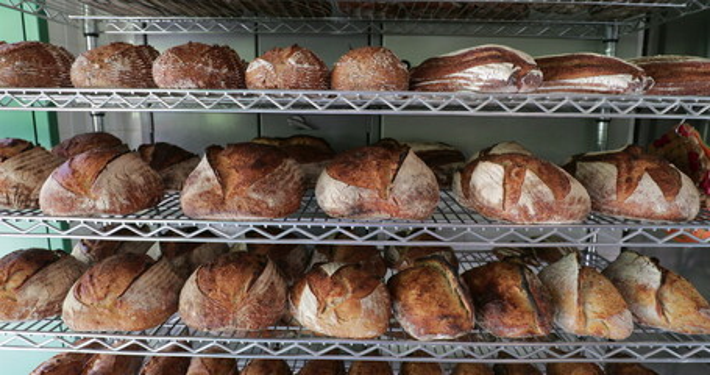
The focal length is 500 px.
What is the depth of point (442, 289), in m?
0.984
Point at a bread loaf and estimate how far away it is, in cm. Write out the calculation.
Pixel: (520, 189)
Opposite edges: (454, 177), (590, 203)
Size in the image = sqrt((590 - 454)**2 + (203 - 177)**2) = 138 px
Actual size ~ 26.8 cm
Depth = focal length * actual size / size in the image = 500 * 26.8 / 138 = 97.1 cm
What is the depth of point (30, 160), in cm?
105.2
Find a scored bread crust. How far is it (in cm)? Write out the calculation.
Pixel: (244, 183)
Opposite edges: (183, 189), (301, 178)
Size in the image = sqrt((301 - 183)**2 + (189 - 178)**2) = 119 px
Actual size ~ 23.3 cm
Depth = focal length * actual size / size in the image = 500 * 23.3 / 119 = 97.9 cm
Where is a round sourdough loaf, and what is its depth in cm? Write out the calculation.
Pixel: (198, 67)
Opposite edges: (153, 67), (244, 67)
Size in the image = 244 - 153 = 91 px
Actual size ~ 17.2 cm
Depth = focal length * actual size / size in the image = 500 * 17.2 / 91 = 94.5 cm
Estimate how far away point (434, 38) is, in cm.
130.4
